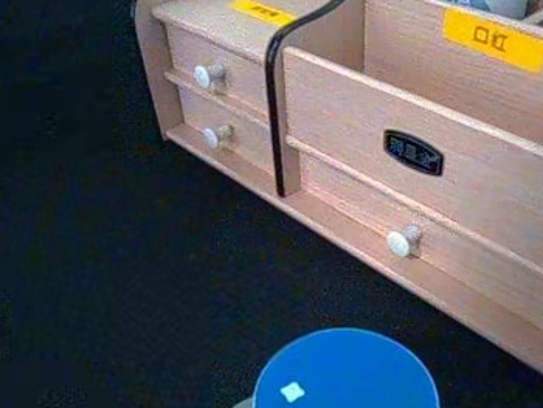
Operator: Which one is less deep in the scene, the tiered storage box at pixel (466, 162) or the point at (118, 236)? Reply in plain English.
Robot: Between the tiered storage box at pixel (466, 162) and the point at (118, 236), the one that comes first in depth is the tiered storage box at pixel (466, 162).
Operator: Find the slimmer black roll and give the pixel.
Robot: I don't see any slimmer black roll in this image.
